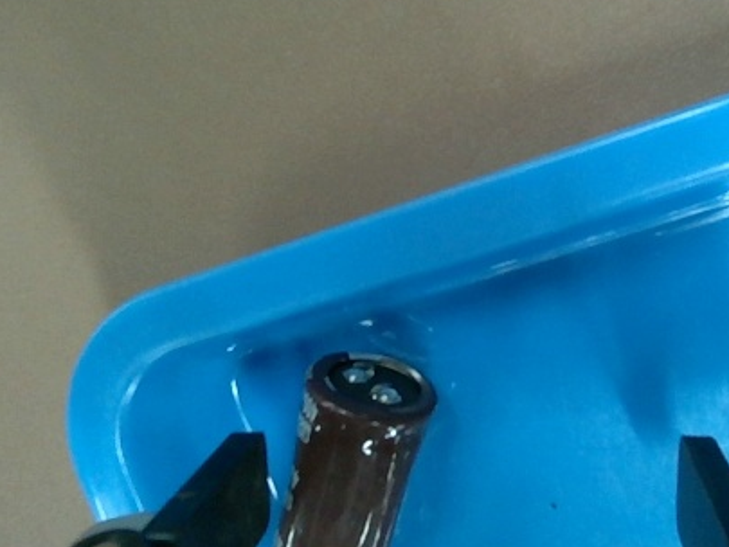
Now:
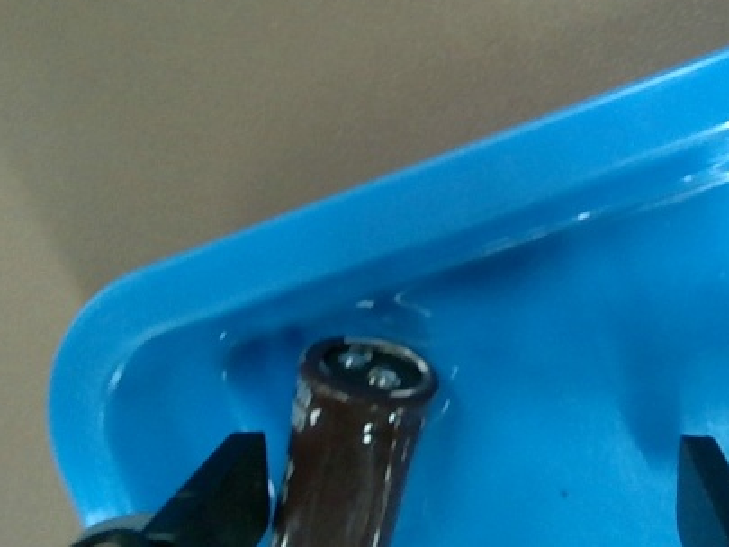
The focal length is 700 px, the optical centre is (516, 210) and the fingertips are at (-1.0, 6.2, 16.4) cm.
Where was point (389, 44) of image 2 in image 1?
[398, 75]
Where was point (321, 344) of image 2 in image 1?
[327, 359]
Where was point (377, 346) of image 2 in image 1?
[380, 362]
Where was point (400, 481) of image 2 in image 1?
[399, 491]
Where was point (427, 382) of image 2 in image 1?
[426, 399]
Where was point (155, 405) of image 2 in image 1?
[168, 410]
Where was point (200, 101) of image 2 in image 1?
[217, 123]
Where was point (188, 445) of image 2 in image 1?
[195, 446]
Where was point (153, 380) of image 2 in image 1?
[167, 388]
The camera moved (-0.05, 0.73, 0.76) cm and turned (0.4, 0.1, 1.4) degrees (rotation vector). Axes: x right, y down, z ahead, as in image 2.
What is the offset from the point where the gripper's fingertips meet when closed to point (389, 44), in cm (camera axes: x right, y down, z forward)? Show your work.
In image 1: (398, 75)
Lens distortion: small
Without the rotation = (398, 75) rotated by (-0.4, -0.1, -1.4) degrees = (394, 83)
Disparity in y = 83 - 44 = 39 px
Pixels from centre = 83 - 210 = -127 px
Depth = (focal length · move down - pixels from centre · move ahead) / disparity = (700 · 0.73 - (-127) · 0.76) / 39 = (511 - (-96.52)) / 39 = 607.52 / 39 = 15.6 cm
Right of the camera = (x - centre x) · depth / focal length = (389 - 516) · 15.6 / 700 = -2.8 cm
Down from the camera = (y - centre y) · depth / focal length = (44 - 210) · 15.6 / 700 = -3.7 cm
From the fingertips = (right, down, depth) - fingertips = (-2.8, -3.7, 15.6) - (-1.0, 6.2, 16.4) = (-1.8, -9.9, -0.8) cm
Would closing now pinch that exact spot? no
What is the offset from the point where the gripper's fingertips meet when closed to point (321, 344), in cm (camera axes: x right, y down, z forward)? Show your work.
In image 1: (327, 359)
Lens distortion: small
Without the rotation = (327, 359) rotated by (-0.4, -0.1, -1.4) degrees = (329, 369)
Disparity in y = 369 - 344 = 25 px
Pixels from centre = 369 - 210 = 159 px
Depth = (focal length · move down - pixels from centre · move ahead) / disparity = (700 · 0.73 - 159 · 0.76) / 25 = (511 - 120.84) / 25 = 390.16 / 25 = 15.6 cm
Right of the camera = (x - centre x) · depth / focal length = (321 - 516) · 15.6 / 700 = -4.3 cm
Down from the camera = (y - centre y) · depth / focal length = (344 - 210) · 15.6 / 700 = 3.0 cm
From the fingertips = (right, down, depth) - fingertips = (-4.3, 3.0, 15.6) - (-1.0, 6.2, 16.4) = (-3.3, -3.2, -0.8) cm
Would closing now pinch that exact spot? no
